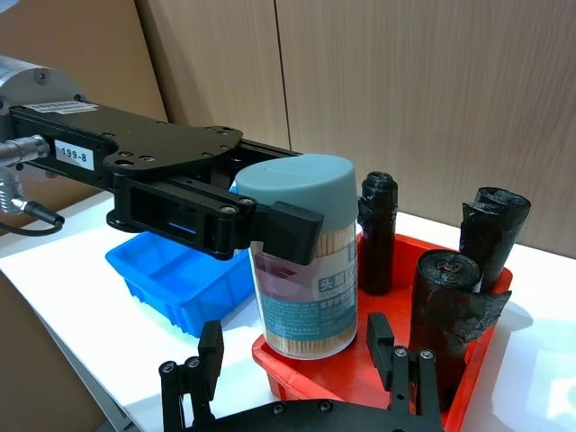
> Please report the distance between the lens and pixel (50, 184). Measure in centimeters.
Maybe 77.6 cm.
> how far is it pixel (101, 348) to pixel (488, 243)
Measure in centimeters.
Best guess: 46.6 cm.
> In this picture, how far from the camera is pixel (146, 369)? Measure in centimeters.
Close to 41.3 cm.
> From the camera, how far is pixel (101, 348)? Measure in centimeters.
The depth is 44.8 cm.
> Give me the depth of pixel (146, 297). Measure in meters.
The depth is 0.477 m.
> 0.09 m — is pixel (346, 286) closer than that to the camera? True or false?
False.
